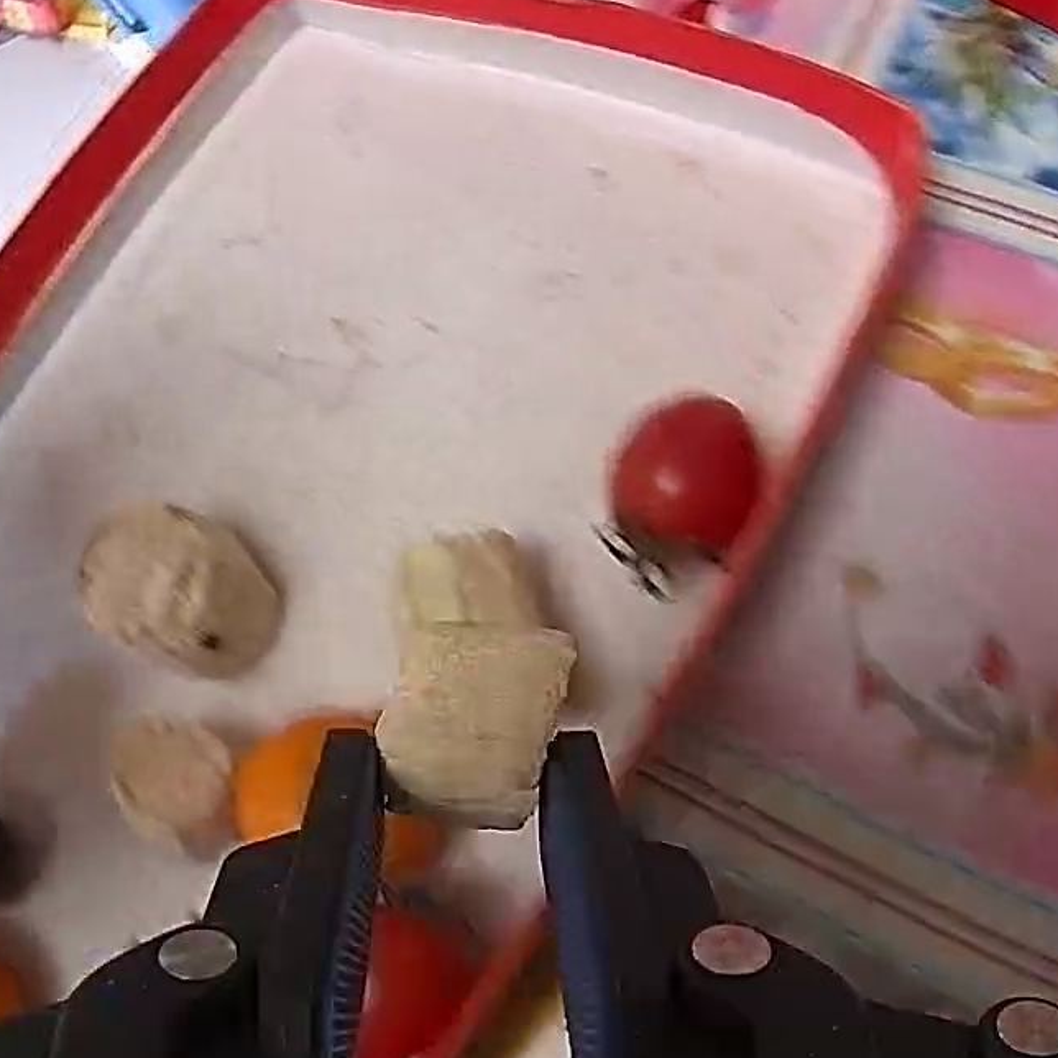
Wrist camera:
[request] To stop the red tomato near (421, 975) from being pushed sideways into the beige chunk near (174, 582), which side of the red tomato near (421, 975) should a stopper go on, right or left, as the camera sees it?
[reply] Left
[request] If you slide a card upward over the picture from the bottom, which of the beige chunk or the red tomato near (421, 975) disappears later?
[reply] The beige chunk
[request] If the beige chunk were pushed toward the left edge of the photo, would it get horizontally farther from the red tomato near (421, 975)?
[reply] Yes
